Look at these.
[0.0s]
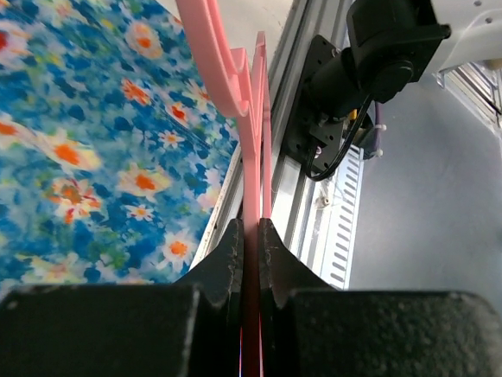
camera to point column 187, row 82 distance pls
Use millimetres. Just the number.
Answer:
322
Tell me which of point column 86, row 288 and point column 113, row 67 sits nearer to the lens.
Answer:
point column 86, row 288
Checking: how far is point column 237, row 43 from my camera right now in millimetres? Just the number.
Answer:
376
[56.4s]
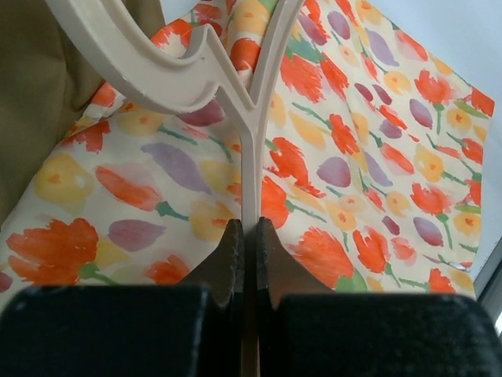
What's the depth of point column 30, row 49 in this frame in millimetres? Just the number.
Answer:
200
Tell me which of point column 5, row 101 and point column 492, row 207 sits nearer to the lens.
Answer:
point column 5, row 101
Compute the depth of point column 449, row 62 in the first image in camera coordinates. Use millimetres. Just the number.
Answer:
295
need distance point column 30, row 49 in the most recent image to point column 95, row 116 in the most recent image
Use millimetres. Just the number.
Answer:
50
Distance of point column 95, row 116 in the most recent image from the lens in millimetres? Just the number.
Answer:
215
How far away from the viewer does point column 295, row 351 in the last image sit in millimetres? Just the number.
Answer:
31
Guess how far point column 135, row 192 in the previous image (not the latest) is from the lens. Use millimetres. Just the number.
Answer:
262
